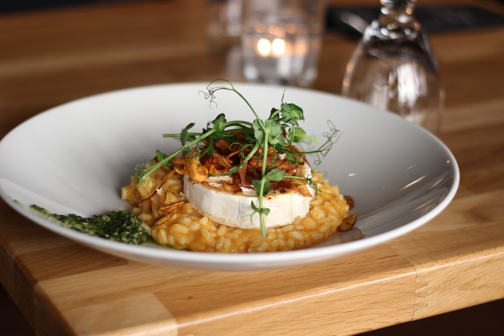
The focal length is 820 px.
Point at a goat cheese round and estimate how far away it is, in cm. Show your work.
Location: (242, 206)
Opposite edges: (185, 197), (308, 208)
Span in the image = √((308 - 185)² + (208 - 197)²) = 123 px
Real span ≈ 6.8 cm
Depth = focal length × real span / span in the image = 820 × 6.8 / 123 = 45.3 cm
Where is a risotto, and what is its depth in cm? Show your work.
Location: (223, 235)
Opposite edges: (132, 211), (338, 225)
Span in the image = √((338 - 132)² + (225 - 211)²) = 206 px
Real span ≈ 11.4 cm
Depth = focal length × real span / span in the image = 820 × 11.4 / 206 = 45.4 cm
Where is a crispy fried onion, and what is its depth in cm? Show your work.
Location: (245, 172)
Opposite edges: (172, 160), (303, 176)
Span in the image = √((303 - 172)² + (176 - 160)²) = 132 px
Real span ≈ 7.3 cm
Depth = focal length × real span / span in the image = 820 × 7.3 / 132 = 45.3 cm
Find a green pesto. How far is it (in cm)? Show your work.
Location: (105, 225)
Opposite edges: (30, 206), (149, 235)
Span in the image = √((149 - 30)² + (235 - 206)²) = 122 px
Real span ≈ 6.6 cm
Depth = focal length × real span / span in the image = 820 × 6.6 / 122 = 44.4 cm
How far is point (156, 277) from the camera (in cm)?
42.0
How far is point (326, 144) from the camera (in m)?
0.530
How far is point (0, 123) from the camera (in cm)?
58.8
